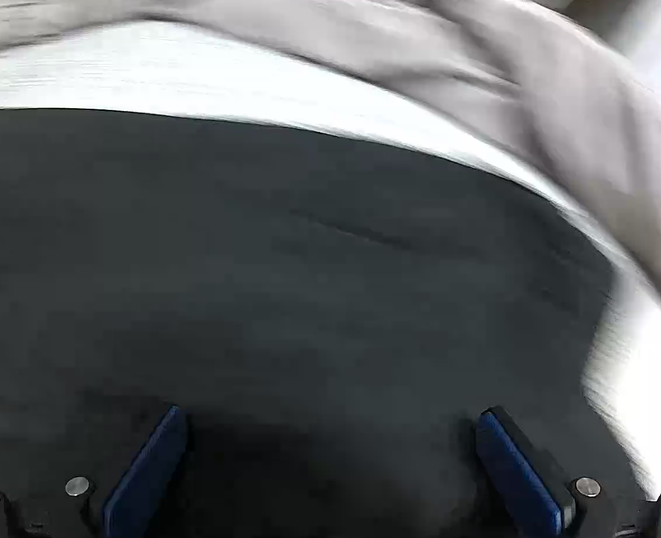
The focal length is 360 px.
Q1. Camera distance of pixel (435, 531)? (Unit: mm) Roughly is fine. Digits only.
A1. 88

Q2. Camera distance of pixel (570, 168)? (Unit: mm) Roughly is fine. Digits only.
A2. 362

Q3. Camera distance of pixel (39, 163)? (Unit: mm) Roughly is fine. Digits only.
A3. 152

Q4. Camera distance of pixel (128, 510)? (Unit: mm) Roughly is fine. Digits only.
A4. 57

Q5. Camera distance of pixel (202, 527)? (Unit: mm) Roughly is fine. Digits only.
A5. 79

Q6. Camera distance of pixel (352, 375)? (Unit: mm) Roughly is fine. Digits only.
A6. 120

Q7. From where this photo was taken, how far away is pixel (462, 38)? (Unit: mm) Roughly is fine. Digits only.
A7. 393

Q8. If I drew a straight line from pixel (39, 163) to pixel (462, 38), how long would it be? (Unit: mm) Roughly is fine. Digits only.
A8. 495

